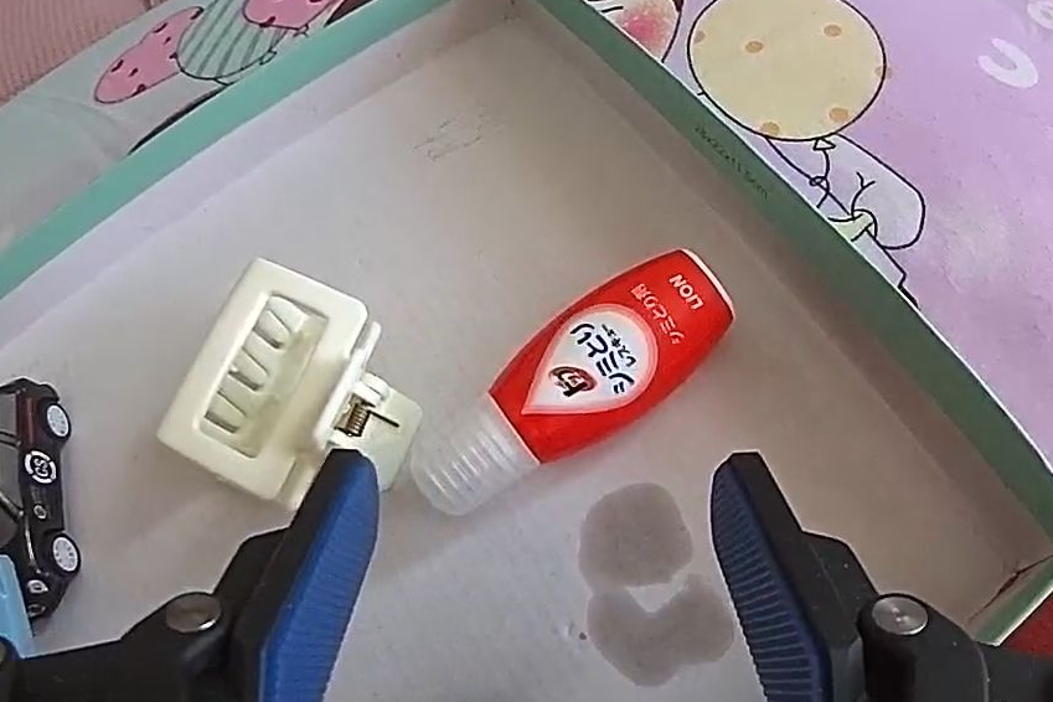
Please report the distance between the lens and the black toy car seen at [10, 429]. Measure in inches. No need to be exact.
7 in

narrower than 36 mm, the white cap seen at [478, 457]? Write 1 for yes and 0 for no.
1

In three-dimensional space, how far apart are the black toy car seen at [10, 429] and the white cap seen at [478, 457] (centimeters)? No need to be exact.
14 cm

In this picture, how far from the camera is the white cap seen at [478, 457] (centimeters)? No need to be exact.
15 cm

